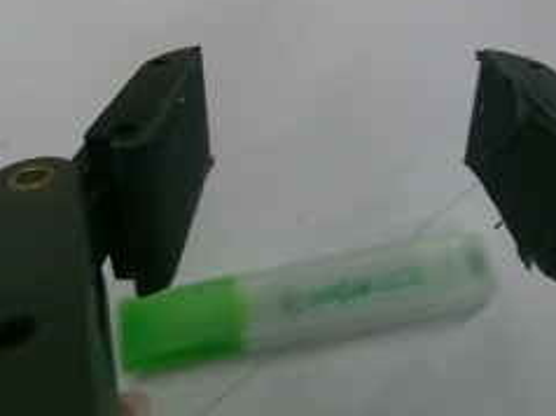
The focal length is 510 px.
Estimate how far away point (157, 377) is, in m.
0.164
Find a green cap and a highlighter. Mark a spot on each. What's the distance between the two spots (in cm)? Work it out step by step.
Green cap: pixel (183, 326), depth: about 16.0 cm
Highlighter: pixel (417, 279), depth: about 17.2 cm
Difference across the image: about 7.7 cm
Depth difference = 17.2 - 16.0 = 1.2 cm
Distance = sqrt(difference across the image^2 + depth difference^2) = sqrt(7.7^2 + 1.2^2) = 7.8 cm
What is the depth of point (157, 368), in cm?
16.3
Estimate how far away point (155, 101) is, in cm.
8.9
